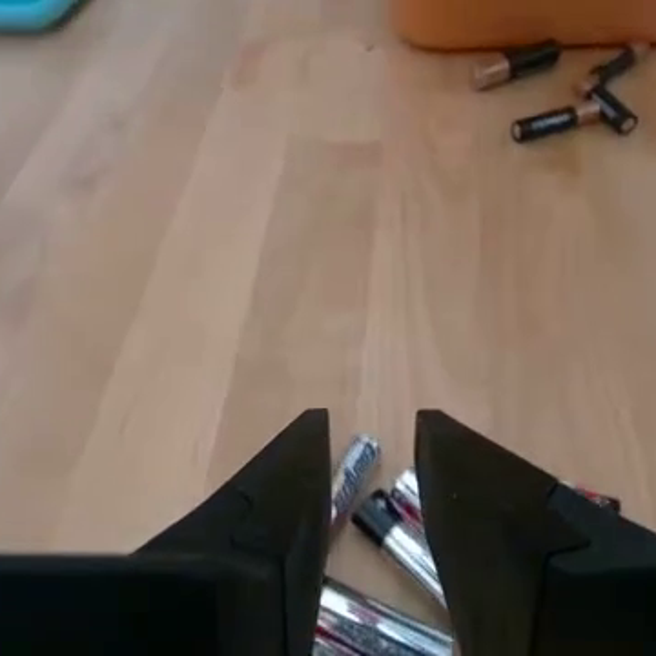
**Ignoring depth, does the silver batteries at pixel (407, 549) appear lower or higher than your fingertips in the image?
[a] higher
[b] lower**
b

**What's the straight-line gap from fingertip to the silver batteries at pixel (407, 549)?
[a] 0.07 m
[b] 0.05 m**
a

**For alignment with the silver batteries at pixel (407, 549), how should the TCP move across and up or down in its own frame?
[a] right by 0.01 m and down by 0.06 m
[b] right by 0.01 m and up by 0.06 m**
a

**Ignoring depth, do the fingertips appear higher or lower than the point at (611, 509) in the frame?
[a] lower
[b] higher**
b

